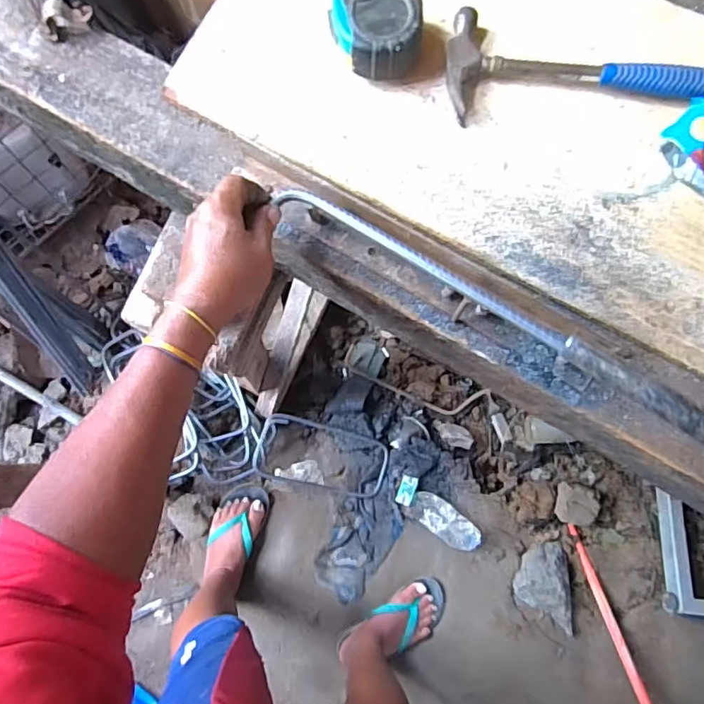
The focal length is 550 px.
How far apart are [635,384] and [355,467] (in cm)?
96.6

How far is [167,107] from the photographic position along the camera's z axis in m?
0.565

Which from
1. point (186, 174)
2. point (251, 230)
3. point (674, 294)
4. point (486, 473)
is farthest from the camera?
point (486, 473)

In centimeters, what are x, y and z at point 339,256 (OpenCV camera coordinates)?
(-1.2, -8.8, 52.5)

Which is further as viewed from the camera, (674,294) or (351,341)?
(351,341)

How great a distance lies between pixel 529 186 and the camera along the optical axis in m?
0.523

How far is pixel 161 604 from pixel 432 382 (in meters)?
0.828

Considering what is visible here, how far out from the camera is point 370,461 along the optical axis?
1296 millimetres

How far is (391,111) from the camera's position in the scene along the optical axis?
0.544 metres

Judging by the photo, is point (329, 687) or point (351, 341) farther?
point (351, 341)

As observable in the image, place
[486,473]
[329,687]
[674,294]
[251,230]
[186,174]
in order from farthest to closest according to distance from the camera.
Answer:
[486,473] → [329,687] → [186,174] → [674,294] → [251,230]

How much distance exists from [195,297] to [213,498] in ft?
2.943

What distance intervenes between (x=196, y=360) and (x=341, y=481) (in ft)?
3.058

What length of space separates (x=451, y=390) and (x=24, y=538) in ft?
3.802

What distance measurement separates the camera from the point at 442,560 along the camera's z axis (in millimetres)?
1216

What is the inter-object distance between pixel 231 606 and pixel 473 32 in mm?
956

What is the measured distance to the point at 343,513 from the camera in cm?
125.7

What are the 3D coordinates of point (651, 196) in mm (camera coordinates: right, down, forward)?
(272, -139, 518)

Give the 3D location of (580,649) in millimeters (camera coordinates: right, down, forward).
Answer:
(497, 648, 1152)

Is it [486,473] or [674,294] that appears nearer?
[674,294]

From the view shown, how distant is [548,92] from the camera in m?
0.543

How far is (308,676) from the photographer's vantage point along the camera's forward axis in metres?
1.160

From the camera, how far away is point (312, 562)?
121.9 centimetres
